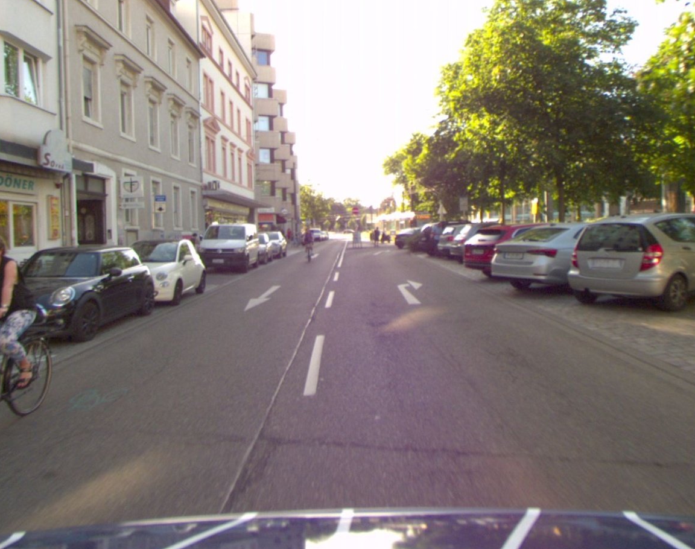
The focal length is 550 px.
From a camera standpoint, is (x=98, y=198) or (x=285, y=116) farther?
(x=285, y=116)

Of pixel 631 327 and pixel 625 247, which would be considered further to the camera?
pixel 625 247

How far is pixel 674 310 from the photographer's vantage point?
28.1 ft

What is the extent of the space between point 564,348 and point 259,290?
10.1m

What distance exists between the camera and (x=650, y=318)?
917 centimetres

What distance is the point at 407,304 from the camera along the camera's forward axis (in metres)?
12.3

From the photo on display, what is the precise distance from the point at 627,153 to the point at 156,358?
1777 cm

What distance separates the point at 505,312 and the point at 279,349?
4.85 m

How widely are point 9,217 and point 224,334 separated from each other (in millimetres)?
8126

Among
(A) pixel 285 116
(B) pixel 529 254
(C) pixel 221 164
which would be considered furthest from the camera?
(A) pixel 285 116

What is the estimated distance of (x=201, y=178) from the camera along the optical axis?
102 feet

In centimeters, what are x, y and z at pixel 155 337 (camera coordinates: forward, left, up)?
(945, 327, -105)

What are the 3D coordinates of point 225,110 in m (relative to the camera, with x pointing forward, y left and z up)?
(37.46, 8.46, 11.43)

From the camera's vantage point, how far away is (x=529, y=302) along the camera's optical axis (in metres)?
11.6

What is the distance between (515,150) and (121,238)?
577 inches

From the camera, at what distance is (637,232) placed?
29.0 ft

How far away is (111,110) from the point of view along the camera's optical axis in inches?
761

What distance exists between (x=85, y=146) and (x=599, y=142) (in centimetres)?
1767

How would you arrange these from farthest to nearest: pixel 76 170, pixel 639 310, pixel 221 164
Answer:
pixel 221 164 → pixel 76 170 → pixel 639 310

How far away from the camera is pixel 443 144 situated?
29.4 metres

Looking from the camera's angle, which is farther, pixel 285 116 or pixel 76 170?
pixel 285 116

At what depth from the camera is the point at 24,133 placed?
1320 centimetres

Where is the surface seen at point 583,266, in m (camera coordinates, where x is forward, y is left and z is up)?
(9.49, -4.07, 0.16)
